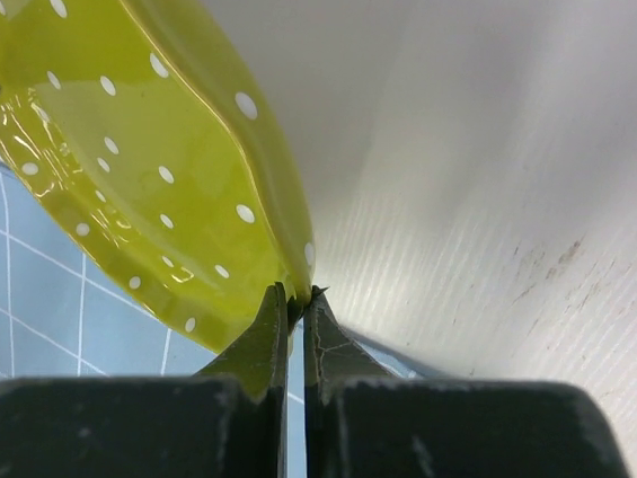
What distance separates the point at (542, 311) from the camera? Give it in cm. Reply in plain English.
Seen from the camera, the point at (542, 311) lies at a depth of 21.0 cm.
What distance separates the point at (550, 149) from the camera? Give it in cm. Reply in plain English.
The range from the camera to the point at (550, 149) is 18.8 cm.
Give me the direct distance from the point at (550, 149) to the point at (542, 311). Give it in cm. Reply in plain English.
Taking depth into account, the point at (550, 149) and the point at (542, 311) are 7.6 cm apart.
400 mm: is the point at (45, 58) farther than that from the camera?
No
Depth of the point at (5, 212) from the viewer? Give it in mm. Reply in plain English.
The depth of the point at (5, 212) is 333 mm.
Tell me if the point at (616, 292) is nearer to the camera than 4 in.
No
